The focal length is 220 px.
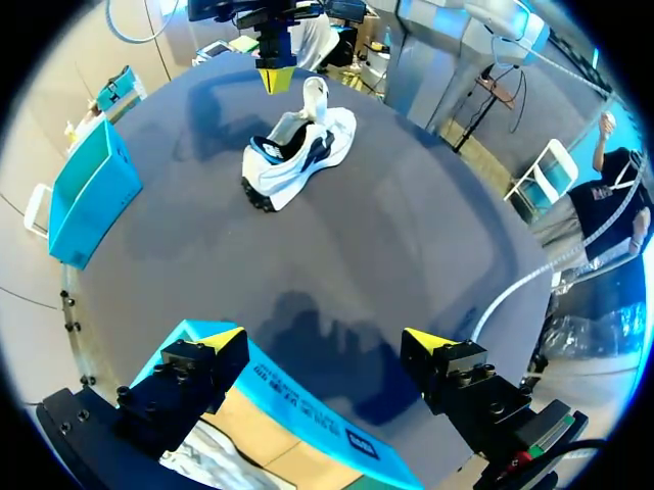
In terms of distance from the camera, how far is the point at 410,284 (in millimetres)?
348

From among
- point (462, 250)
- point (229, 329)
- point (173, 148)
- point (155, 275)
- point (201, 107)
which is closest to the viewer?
point (229, 329)

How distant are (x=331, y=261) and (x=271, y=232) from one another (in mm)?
114

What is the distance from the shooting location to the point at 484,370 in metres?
0.054

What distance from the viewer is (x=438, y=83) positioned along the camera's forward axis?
1.814 ft

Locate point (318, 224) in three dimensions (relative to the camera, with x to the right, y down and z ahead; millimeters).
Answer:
(-12, -45, 371)

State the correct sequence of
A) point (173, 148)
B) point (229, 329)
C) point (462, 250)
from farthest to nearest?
1. point (173, 148)
2. point (462, 250)
3. point (229, 329)

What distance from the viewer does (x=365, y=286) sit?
342mm

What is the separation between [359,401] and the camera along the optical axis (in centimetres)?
27.9

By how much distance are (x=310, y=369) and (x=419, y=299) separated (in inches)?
8.40

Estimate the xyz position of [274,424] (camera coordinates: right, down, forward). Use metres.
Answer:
(-0.080, 0.277, 0.253)

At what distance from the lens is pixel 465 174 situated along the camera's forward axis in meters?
0.448

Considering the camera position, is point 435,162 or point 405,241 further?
point 435,162

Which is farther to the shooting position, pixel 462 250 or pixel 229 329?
pixel 462 250

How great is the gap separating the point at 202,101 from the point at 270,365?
0.749 metres

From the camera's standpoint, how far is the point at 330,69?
1.864 m

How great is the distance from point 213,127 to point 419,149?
0.532 m

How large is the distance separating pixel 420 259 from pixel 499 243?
0.246 m

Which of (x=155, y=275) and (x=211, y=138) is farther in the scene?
(x=211, y=138)

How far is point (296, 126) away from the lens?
0.348 meters

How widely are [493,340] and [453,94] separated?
86.1 cm

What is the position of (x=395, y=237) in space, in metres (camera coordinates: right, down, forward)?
(0.127, -0.023, 0.374)

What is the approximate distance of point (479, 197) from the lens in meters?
0.428
